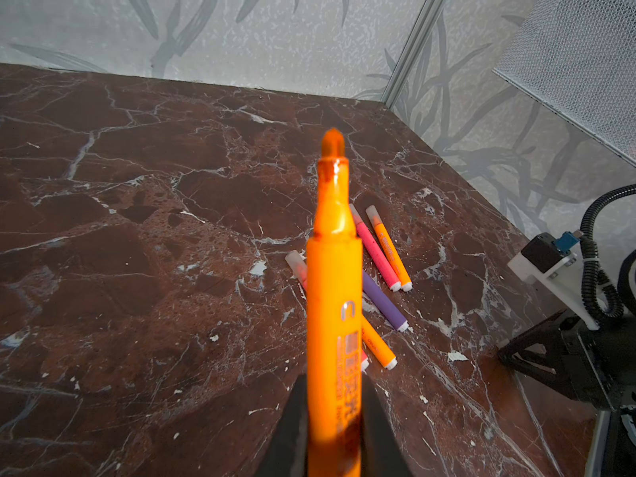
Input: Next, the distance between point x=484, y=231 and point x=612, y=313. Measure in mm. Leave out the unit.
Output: 290
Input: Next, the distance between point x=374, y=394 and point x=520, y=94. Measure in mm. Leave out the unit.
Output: 743
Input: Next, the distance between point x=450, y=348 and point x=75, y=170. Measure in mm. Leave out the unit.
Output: 442
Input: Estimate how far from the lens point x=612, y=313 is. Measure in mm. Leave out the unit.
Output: 226
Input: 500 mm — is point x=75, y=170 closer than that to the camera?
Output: Yes.
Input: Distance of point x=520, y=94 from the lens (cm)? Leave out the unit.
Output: 57
